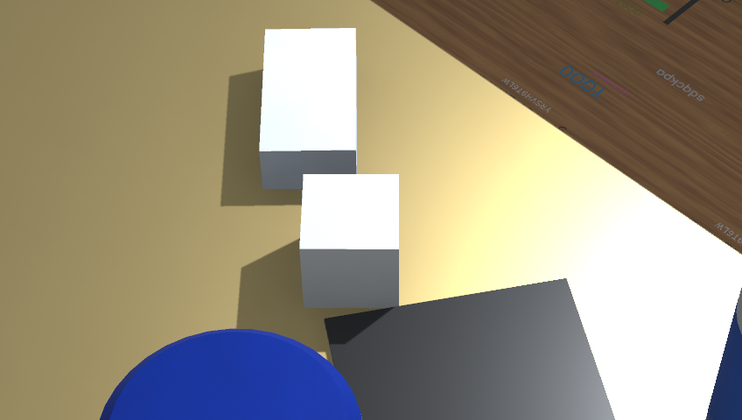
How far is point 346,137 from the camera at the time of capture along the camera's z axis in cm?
62.5

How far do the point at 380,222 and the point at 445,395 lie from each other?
0.217ft

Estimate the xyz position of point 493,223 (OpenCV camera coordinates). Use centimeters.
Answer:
(4.7, 0.5, 62.6)

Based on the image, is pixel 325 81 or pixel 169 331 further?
pixel 325 81

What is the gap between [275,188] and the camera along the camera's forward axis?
0.638 m

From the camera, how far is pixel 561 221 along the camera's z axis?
62.6 cm

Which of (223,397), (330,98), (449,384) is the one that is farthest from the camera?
(330,98)

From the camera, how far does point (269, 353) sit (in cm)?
45.5

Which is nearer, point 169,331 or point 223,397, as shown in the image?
point 223,397

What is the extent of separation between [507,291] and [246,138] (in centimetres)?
13.0

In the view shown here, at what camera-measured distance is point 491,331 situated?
0.590 meters

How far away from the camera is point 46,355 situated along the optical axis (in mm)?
589

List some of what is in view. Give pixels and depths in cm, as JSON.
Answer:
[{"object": "cube", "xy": [350, 241], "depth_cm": 57.6}]

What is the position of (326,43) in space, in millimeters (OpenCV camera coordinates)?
(-18, -68, 659)

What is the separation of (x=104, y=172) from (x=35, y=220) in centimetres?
3.5

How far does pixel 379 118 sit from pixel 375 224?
3.64 inches

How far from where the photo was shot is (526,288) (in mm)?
602

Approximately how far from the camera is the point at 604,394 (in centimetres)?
57.2
